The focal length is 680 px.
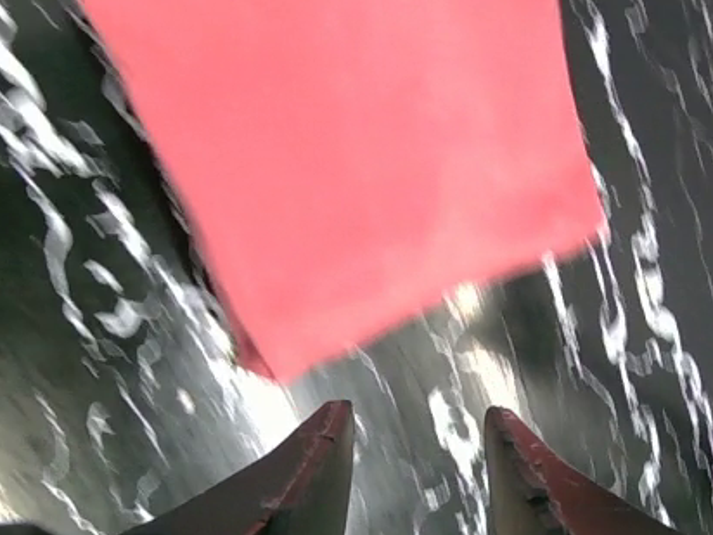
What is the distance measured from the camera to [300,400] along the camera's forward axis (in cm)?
34.6

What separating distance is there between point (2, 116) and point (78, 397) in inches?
4.83

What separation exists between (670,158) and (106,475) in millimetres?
389

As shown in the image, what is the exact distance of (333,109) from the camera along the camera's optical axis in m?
0.320

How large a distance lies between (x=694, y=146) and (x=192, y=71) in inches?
13.29

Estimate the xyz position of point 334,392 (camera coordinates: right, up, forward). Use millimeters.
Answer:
(-11, -65, 352)

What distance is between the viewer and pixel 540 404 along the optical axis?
0.400m

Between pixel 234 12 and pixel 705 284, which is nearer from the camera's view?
pixel 234 12

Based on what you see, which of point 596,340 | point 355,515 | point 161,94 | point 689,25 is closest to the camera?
point 161,94

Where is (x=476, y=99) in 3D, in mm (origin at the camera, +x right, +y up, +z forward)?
(63, 87, 354)

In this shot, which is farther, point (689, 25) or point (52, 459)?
point (689, 25)

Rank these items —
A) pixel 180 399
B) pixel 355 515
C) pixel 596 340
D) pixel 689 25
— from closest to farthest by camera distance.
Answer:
pixel 180 399 < pixel 355 515 < pixel 596 340 < pixel 689 25

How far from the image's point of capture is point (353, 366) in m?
0.356

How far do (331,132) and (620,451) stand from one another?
280mm

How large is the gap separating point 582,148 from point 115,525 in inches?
12.47

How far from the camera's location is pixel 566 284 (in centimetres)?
40.9

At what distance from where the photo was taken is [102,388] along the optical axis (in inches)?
12.32

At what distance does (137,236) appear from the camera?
0.321m

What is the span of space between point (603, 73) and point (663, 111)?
0.183ft

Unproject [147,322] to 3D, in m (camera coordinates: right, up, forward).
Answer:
(-0.095, -0.026, 0.321)

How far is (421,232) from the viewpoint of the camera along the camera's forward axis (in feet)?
1.108

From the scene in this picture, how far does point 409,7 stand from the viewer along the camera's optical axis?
0.337 meters

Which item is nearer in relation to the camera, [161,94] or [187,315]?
[161,94]
